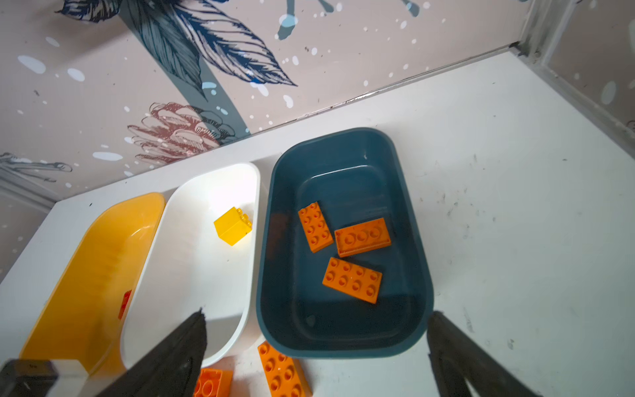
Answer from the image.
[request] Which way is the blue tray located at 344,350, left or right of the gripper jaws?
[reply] Right.
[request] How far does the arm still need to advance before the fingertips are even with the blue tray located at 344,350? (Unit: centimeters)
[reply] About 4.6 cm.
